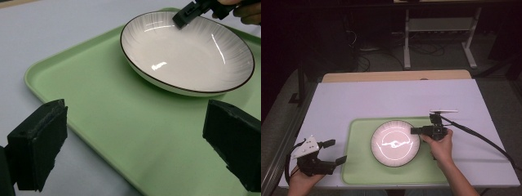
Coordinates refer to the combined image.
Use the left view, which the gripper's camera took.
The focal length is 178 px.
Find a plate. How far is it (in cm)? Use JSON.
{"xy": [192, 52], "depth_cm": 29.4}
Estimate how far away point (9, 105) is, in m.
0.200
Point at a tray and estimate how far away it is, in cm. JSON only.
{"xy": [110, 118], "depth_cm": 20.3}
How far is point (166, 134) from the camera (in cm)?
19.6
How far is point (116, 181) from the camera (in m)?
0.160
